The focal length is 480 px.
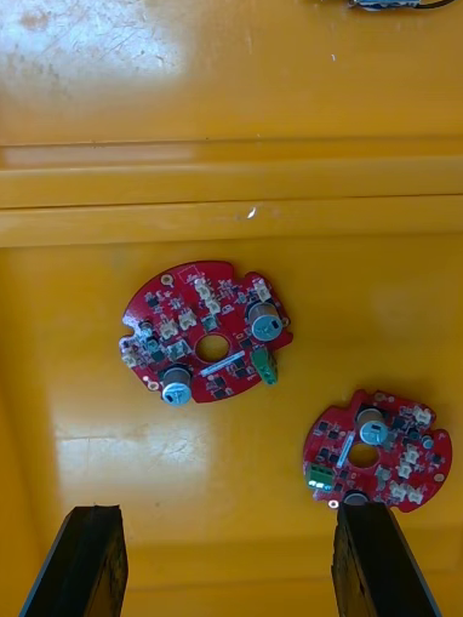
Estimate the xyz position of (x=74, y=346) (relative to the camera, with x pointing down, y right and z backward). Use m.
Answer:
(0.021, -0.090, -0.273)

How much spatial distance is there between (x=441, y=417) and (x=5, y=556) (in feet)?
0.916

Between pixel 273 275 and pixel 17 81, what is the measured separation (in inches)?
6.24

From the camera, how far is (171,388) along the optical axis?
26.2 centimetres

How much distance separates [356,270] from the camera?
0.263 meters

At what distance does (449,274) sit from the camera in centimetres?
26.6

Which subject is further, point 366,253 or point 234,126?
point 366,253

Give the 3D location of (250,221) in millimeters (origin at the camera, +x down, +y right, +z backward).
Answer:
(-34, 7, -186)

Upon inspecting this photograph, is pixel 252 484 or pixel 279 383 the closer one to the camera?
pixel 279 383

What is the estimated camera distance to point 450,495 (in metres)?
0.326

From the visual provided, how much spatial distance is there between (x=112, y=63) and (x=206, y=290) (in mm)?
118

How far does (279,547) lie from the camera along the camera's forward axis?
33.8 centimetres

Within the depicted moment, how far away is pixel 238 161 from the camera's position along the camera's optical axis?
0.181 metres

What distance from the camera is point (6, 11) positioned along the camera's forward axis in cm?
21.1

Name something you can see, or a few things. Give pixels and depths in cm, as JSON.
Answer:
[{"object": "yellow bin", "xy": [87, 451], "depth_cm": 30.2}]

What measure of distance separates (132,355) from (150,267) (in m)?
0.050

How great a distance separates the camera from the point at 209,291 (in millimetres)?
251

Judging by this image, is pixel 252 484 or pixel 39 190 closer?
pixel 39 190
